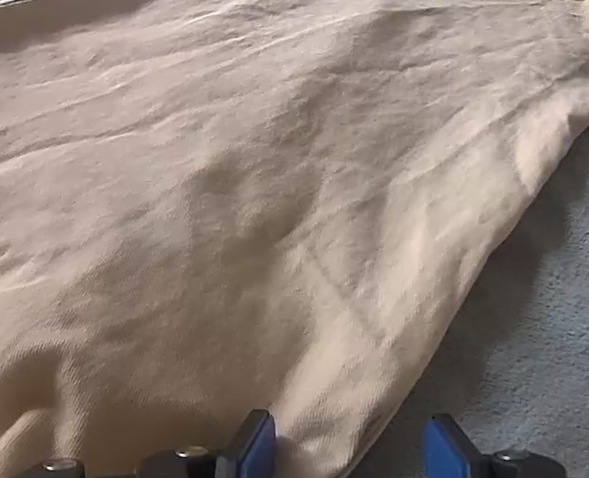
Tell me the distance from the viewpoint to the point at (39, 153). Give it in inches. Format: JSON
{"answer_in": 7.7}
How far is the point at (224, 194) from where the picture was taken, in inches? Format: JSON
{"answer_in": 8.0}
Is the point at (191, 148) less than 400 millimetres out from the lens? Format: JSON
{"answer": true}
